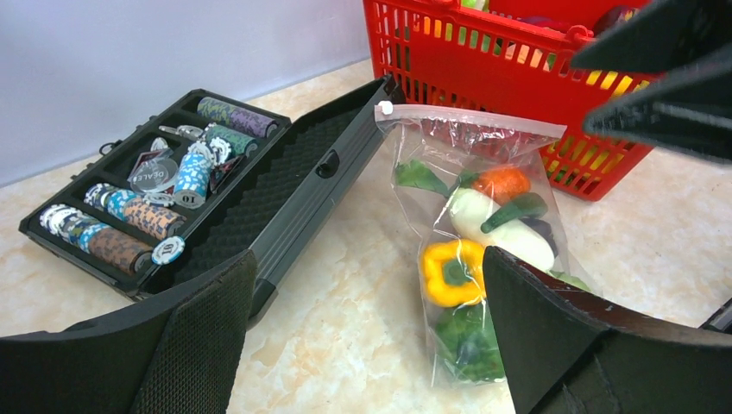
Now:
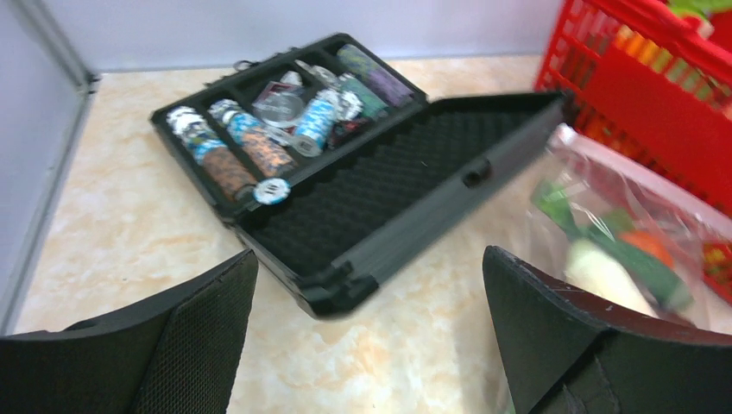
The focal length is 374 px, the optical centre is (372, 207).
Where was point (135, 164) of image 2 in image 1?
[18, 279]
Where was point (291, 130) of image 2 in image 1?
[171, 190]
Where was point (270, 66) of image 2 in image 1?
[134, 140]
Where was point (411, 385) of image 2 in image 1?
[355, 369]
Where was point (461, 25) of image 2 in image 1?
[303, 50]
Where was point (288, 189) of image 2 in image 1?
[183, 242]
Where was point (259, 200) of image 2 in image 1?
[158, 263]
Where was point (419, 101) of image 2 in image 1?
[282, 125]
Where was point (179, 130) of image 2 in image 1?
[55, 228]
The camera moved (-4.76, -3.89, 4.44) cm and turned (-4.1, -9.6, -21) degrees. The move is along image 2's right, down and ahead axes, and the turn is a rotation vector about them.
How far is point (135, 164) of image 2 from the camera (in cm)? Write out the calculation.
Match in image 1: (18, 279)
Lens distortion: small
Corrected for the turn = (18, 279) rotated by (4.1, 9.6, 21) degrees = (123, 141)
Disparity in y = 141 − 164 = -23 px
Pixels from centre = 141 − 207 = -66 px
Depth = (focal length × move down − pixels from centre × move ahead) / disparity = (374 × (-3.89) − (-66) × 4.44) / (-23) = (-1454.86 − (-293.04)) / (-23) = -1161.82 / (-23) = 50.5 cm
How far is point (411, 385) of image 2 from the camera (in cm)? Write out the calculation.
Match in image 1: (355, 369)
Lens distortion: small
Corrected for the turn = (355, 369) rotated by (4.1, 9.6, 21) degrees = (366, 333)
Disparity in y = 333 − 385 = -52 px
Pixels from centre = 333 − 207 = 126 px
Depth = (focal length × move down − pixels from centre × move ahead) / disparity = (374 × (-3.89) − 126 × 4.44) / (-52) = (-1454.86 − 559.44) / (-52) = -2014.3 / (-52) = 38.7 cm
